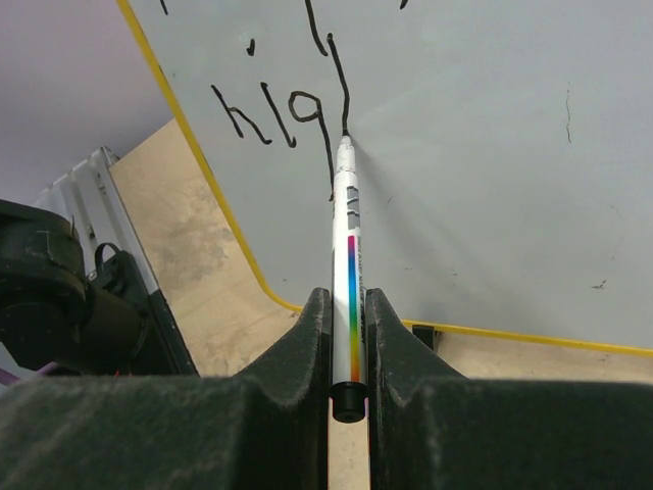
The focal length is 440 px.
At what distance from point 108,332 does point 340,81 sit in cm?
26.7

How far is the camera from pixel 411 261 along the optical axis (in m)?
0.25

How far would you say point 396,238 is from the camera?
244 millimetres

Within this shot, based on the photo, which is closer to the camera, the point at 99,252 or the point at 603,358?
the point at 603,358

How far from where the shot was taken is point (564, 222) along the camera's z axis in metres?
0.20

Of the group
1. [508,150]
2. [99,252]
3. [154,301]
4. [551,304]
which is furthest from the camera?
[99,252]

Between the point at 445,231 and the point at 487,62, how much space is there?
0.283 feet

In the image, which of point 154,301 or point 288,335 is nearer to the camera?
point 288,335

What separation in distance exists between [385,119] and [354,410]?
0.445 ft

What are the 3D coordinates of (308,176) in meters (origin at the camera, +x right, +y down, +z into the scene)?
(-0.009, -0.037, 0.242)

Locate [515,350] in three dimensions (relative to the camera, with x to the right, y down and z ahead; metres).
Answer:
(0.119, 0.066, 0.270)

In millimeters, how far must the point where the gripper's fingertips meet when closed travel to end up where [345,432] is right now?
171

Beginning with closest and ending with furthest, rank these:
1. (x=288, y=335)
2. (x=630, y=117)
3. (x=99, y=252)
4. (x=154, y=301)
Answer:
1. (x=288, y=335)
2. (x=630, y=117)
3. (x=154, y=301)
4. (x=99, y=252)

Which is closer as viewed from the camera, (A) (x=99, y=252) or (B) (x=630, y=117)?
(B) (x=630, y=117)

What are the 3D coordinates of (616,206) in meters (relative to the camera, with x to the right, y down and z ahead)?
(0.124, -0.016, 0.180)

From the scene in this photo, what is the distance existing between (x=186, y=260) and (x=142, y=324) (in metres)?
0.07

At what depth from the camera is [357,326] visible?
12.9cm

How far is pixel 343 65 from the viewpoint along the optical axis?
0.19 meters

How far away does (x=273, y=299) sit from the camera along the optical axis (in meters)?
0.33

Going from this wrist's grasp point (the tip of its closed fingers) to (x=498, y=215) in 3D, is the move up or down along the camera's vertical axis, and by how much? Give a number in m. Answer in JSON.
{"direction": "up", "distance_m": 0.042}

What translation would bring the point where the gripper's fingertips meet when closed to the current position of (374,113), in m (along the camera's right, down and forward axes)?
(0.014, -0.088, 0.054)

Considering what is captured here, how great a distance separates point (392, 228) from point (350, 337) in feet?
0.41

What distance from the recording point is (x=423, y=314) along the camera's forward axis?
27.5 centimetres

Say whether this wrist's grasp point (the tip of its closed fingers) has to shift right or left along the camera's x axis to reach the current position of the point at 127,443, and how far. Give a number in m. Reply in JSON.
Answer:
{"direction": "left", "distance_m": 0.022}

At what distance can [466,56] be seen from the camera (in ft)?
0.56

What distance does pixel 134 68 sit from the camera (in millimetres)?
543

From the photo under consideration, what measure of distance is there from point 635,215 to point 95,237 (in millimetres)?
508
